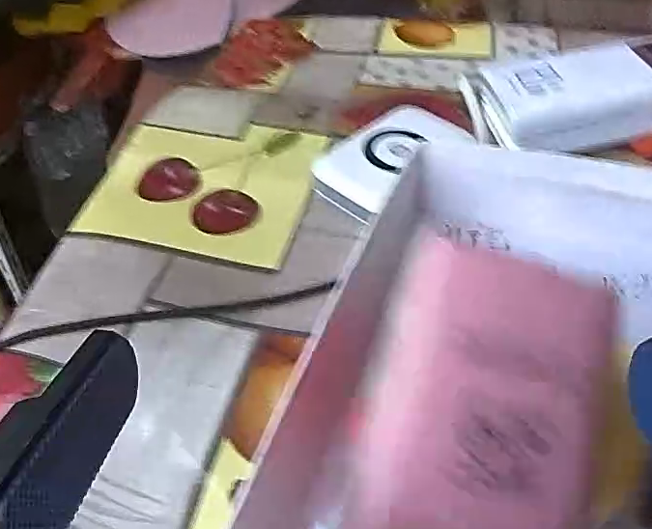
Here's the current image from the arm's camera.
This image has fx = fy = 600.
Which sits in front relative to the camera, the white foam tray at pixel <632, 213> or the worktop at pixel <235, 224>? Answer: white foam tray
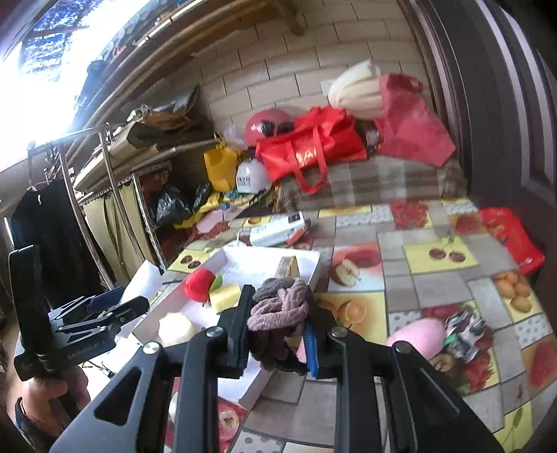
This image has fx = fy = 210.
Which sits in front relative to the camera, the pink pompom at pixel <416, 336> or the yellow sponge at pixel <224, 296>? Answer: pink pompom
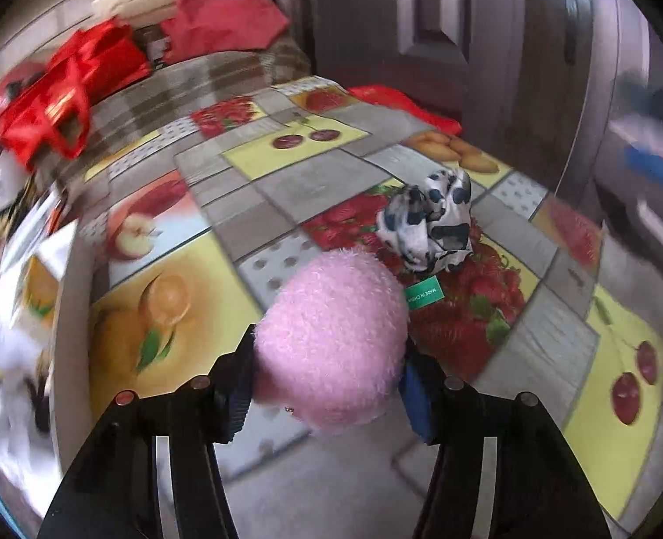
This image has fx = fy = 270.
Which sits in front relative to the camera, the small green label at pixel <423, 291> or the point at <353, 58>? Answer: small green label at pixel <423, 291>
